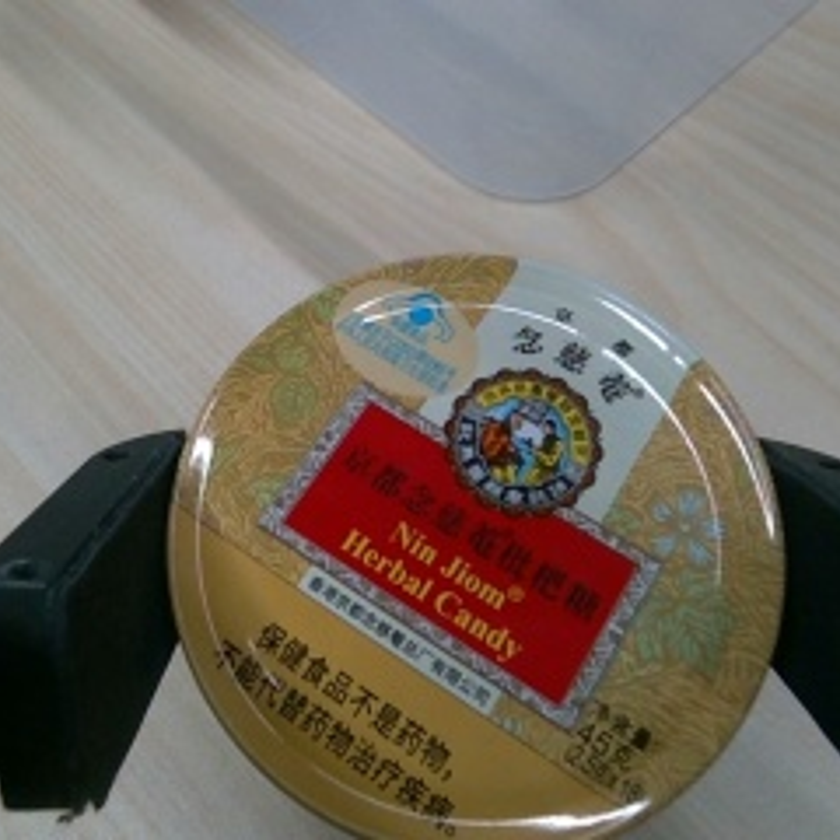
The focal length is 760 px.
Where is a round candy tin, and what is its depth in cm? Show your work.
Pixel: (474, 533)
Edges: (173, 546), (778, 546)
Span in the image = 778 - 173 = 605 px
Real span ~ 6.3 cm
Distance from the camera = focal length * real span / span in the image = 760 * 6.3 / 605 = 7.9 cm
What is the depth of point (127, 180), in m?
0.201
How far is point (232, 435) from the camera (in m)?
0.082
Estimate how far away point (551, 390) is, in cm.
8.2
